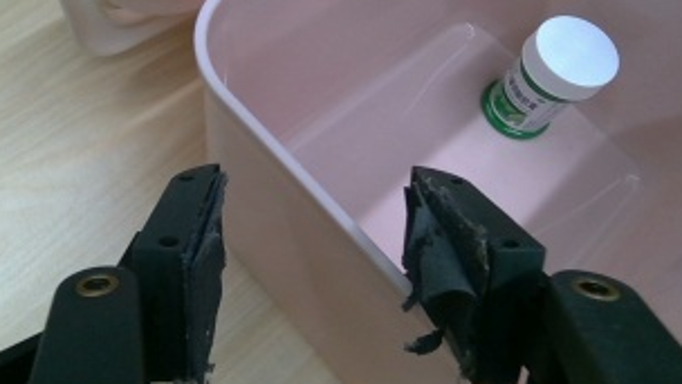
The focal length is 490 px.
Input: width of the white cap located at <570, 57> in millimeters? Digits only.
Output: 38
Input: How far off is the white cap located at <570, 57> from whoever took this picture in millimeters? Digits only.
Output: 222
